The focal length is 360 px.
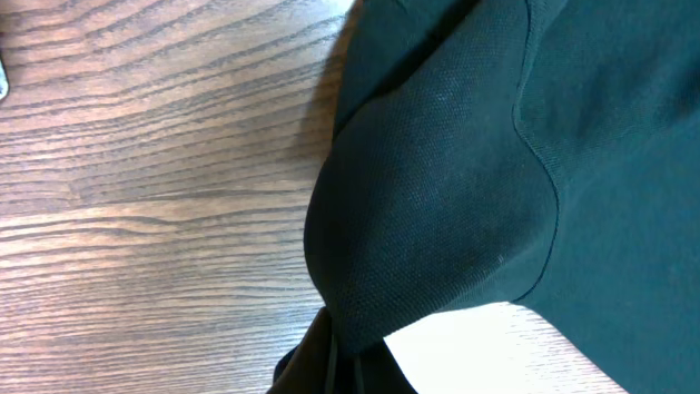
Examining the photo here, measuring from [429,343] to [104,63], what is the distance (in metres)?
0.217

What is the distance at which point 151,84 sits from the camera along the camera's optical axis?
0.162 metres

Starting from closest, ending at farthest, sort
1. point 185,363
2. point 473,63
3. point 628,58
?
point 473,63 < point 628,58 < point 185,363

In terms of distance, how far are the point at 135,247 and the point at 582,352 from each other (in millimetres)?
262

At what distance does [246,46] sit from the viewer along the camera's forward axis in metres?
0.159

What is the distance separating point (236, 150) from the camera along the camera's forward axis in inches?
6.78

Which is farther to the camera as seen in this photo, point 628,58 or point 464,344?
point 464,344

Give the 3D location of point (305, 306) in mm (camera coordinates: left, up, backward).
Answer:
(24, -60, -197)

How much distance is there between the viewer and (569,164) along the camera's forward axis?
0.610ft

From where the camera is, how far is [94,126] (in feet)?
0.544

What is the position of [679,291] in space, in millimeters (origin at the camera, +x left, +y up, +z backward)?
(-196, -56, -214)

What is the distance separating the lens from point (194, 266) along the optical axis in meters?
0.188

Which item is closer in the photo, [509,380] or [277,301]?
[277,301]

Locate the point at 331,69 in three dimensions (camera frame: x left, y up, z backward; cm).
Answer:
(0.9, 5.8, -16.4)

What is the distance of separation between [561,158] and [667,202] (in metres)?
0.070

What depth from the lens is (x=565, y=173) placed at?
0.187 meters

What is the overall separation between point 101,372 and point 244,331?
87 millimetres

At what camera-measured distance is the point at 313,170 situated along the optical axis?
176 millimetres

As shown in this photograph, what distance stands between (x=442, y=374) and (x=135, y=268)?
0.183m

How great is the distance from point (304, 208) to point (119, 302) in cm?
11.3

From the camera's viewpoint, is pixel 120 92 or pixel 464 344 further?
pixel 464 344

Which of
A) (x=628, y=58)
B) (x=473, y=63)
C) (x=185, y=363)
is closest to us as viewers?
(x=473, y=63)

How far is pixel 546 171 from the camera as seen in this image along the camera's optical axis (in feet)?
0.610
